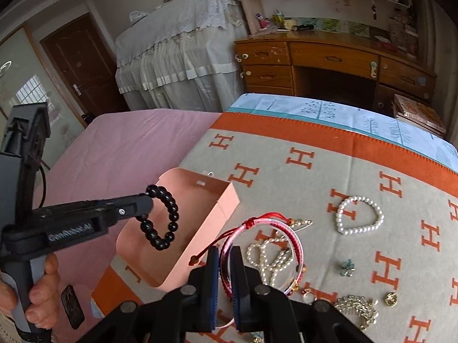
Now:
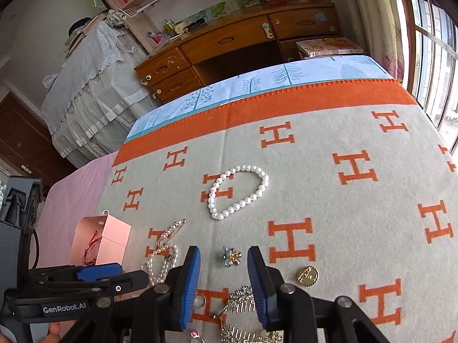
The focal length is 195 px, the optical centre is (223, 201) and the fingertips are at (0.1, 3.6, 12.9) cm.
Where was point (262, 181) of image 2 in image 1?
[378, 218]
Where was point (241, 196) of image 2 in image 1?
[362, 222]
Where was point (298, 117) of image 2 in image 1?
[406, 178]
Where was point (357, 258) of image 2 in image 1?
[416, 297]
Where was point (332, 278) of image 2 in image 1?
[402, 305]
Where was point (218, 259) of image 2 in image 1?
[336, 267]
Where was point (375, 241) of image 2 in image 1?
[427, 291]
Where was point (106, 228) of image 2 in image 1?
[223, 194]
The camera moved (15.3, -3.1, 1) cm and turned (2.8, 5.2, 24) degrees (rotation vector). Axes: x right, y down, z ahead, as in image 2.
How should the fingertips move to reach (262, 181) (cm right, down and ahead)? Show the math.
In image 1: (378, 218)
Lens distortion: too large to triangulate
Depth ≈ 22.3 cm
Right of the camera = (x - centre x) · depth / focal length = (262 - 223) · 22.3 / 195 = 4.5 cm
Down from the camera = (y - centre y) · depth / focal length = (181 - 201) · 22.3 / 195 = -2.3 cm
From the fingertips = (right, down, depth) - fingertips = (4.5, -2.3, 22.3) - (0.1, 3.6, 12.9) = (4.4, -5.9, 9.4) cm
Between the fingers? no
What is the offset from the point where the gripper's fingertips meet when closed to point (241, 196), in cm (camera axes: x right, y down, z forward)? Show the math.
In image 1: (362, 222)
Lens distortion: too large to triangulate
Depth ≈ 23.2 cm
Right of the camera = (x - centre x) · depth / focal length = (241 - 223) · 23.2 / 195 = 2.1 cm
Down from the camera = (y - centre y) · depth / focal length = (196 - 201) · 23.2 / 195 = -0.6 cm
From the fingertips = (right, down, depth) - fingertips = (2.1, -0.6, 23.2) - (0.1, 3.6, 12.9) = (2.0, -4.2, 10.3) cm
Between the fingers? no
